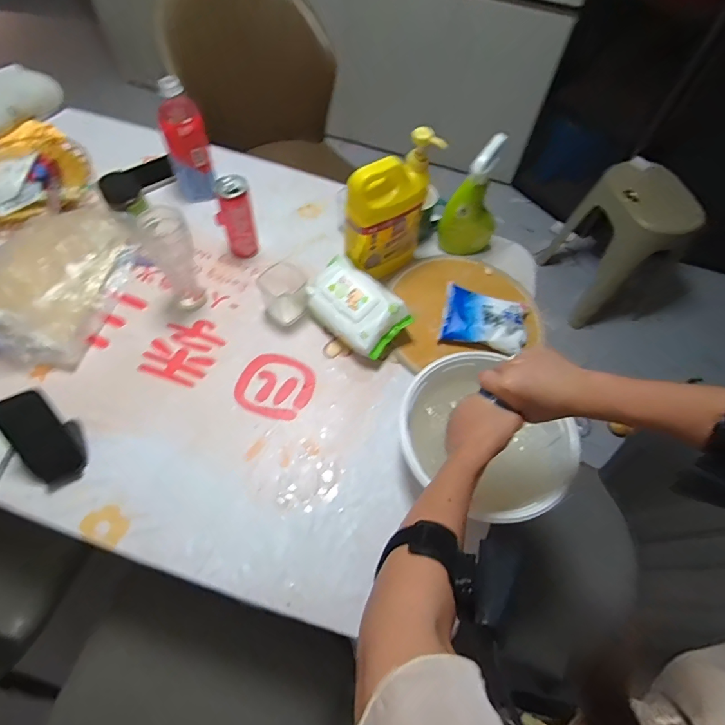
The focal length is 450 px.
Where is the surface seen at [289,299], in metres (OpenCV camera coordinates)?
(-0.125, -0.107, 0.768)

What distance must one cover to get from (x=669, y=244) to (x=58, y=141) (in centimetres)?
171.9

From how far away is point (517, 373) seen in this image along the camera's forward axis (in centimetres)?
49.2

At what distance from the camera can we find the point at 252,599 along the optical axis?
1.875 ft

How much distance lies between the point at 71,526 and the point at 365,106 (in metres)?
2.156

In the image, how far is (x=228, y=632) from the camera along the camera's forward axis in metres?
0.807

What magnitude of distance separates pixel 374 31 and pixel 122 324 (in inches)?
70.14

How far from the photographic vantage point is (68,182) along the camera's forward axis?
2.983 ft

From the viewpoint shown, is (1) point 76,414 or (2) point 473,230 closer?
(1) point 76,414

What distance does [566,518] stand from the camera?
0.949 metres

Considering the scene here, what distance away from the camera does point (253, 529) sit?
61.5 centimetres

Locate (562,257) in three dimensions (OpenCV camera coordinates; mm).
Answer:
(872, -459, 1959)

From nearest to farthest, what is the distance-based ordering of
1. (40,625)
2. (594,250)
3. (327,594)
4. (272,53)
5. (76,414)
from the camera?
(327,594) → (76,414) → (40,625) → (272,53) → (594,250)

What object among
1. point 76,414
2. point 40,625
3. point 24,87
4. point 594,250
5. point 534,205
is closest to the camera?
point 76,414

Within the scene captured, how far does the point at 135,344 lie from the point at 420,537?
616 mm

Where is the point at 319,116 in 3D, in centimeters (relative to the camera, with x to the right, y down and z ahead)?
(-14.8, -84.8, 155.1)

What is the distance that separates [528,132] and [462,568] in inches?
84.76

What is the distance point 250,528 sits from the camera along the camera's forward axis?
24.25 inches

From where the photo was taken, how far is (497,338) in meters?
0.761

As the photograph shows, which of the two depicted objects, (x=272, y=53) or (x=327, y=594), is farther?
(x=272, y=53)

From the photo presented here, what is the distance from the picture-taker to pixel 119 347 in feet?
2.459

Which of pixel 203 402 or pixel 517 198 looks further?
pixel 517 198

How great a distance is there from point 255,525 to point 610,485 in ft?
2.570
